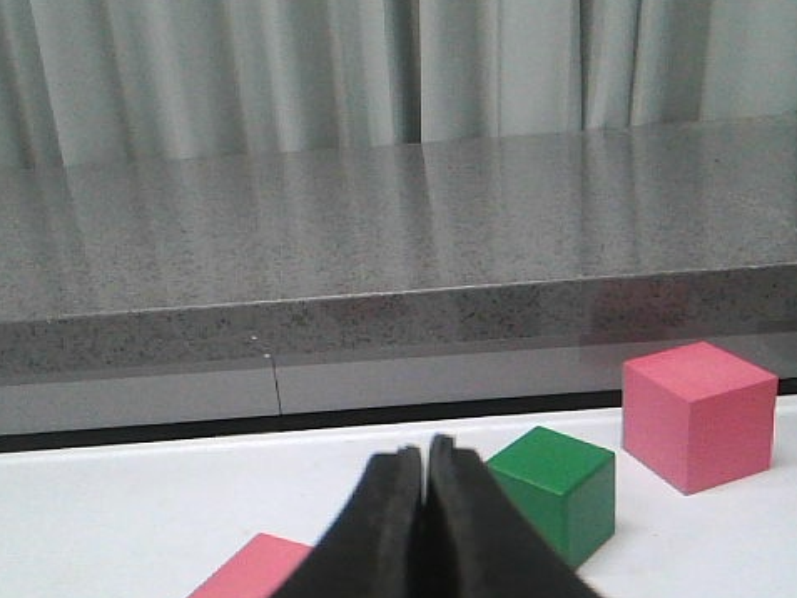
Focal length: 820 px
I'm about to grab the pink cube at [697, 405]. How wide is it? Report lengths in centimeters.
8.1 cm.

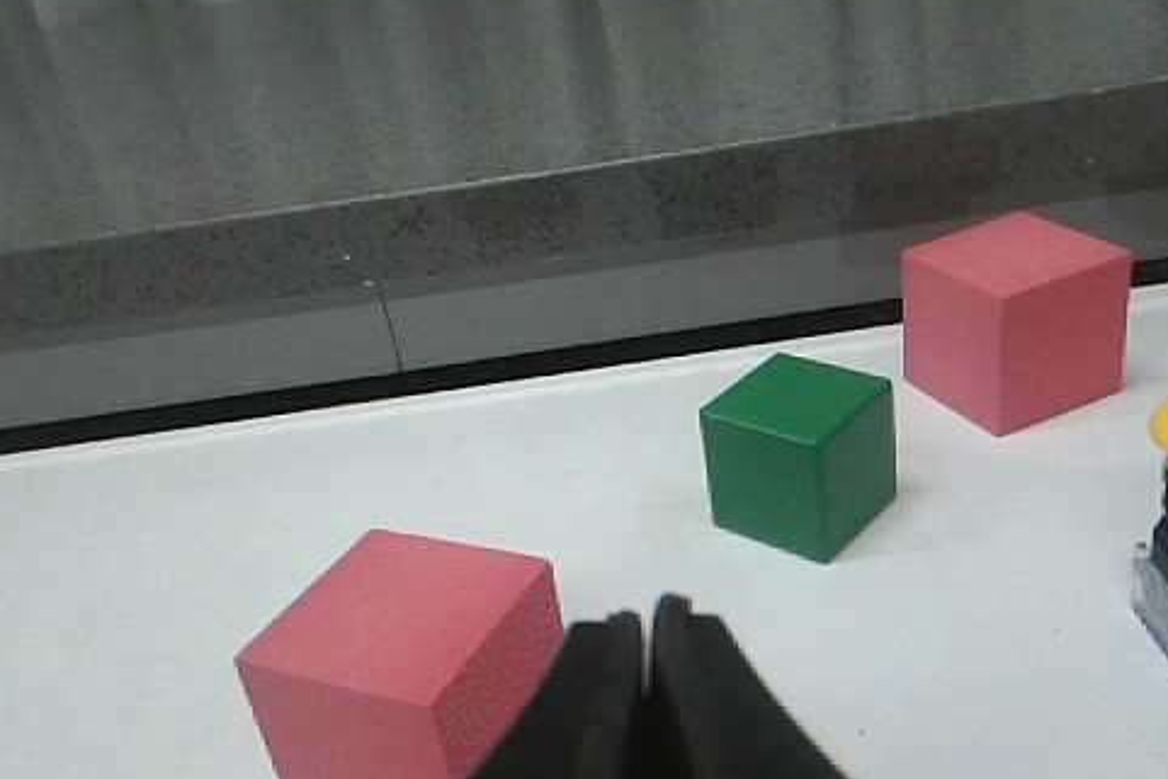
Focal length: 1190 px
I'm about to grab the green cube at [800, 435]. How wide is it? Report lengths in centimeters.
6.5 cm.

